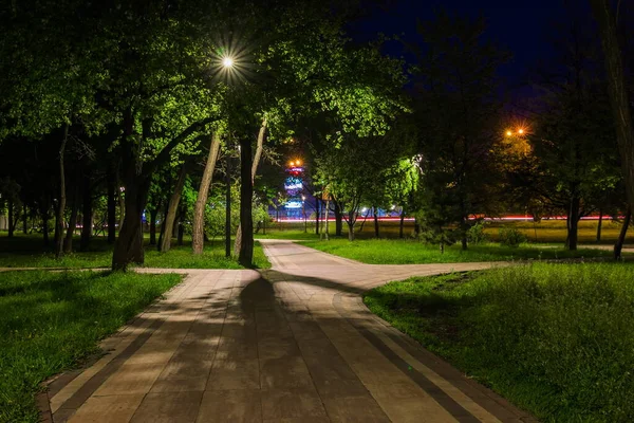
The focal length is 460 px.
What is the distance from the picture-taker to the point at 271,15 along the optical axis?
41.6 feet

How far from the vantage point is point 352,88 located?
1416 cm

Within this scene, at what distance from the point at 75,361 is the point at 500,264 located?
1549 centimetres

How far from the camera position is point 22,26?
33.6 ft

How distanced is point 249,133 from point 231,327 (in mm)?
10567

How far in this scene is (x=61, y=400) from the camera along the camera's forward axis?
4.57m

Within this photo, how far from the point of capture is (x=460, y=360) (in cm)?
598

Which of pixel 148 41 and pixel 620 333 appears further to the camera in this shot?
pixel 148 41

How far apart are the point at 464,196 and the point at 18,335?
19752mm

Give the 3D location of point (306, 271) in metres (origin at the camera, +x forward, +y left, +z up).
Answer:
(17.23, 0.38, -2.24)

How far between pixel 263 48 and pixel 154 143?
25.0 ft

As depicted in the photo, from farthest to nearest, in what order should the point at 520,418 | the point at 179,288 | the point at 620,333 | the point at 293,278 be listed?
the point at 293,278, the point at 179,288, the point at 620,333, the point at 520,418

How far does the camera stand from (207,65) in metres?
13.5

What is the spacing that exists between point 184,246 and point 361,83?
2536cm

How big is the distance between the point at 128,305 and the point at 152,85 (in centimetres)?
582

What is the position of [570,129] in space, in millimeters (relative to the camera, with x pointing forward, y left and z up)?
(23297, -12862, 4162)

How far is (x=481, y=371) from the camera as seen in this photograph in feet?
17.9

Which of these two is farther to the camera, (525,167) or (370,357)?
(525,167)

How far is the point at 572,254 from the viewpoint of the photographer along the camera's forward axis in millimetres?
22906

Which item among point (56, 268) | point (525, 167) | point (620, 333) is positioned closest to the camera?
point (620, 333)

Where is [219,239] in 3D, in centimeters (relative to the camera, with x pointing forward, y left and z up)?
(5369, 1145, -328)

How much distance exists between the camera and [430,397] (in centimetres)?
469

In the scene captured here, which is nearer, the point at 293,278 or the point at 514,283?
the point at 514,283
